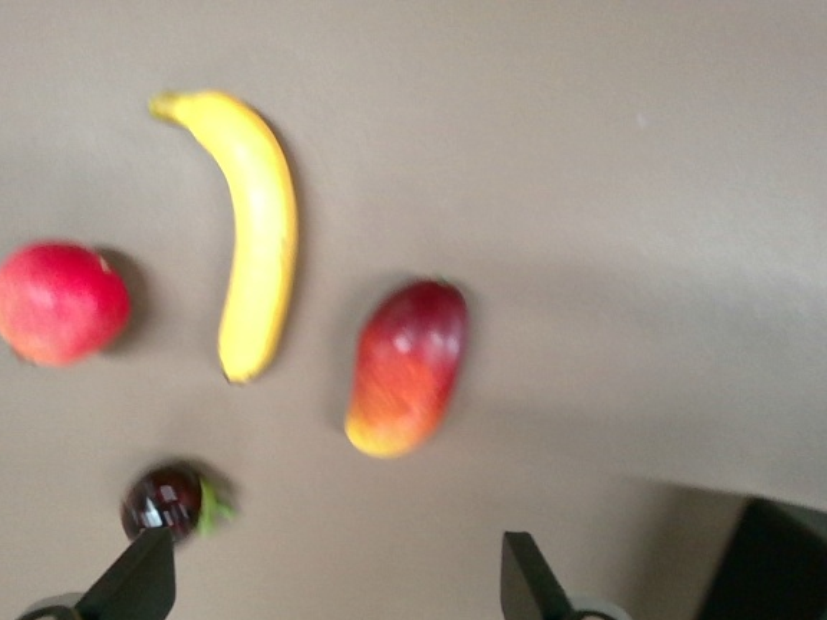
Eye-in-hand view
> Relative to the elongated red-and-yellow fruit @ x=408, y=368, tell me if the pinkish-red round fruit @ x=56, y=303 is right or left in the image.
left
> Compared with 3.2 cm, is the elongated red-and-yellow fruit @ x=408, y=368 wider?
yes
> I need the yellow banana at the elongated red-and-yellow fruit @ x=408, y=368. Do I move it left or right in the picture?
right
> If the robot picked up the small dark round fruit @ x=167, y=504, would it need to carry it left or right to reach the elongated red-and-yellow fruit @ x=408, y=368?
right
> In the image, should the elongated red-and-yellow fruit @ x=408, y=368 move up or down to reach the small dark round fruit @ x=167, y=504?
down
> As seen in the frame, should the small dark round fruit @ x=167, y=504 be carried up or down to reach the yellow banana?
up
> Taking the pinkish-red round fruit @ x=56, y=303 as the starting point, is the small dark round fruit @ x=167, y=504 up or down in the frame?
down
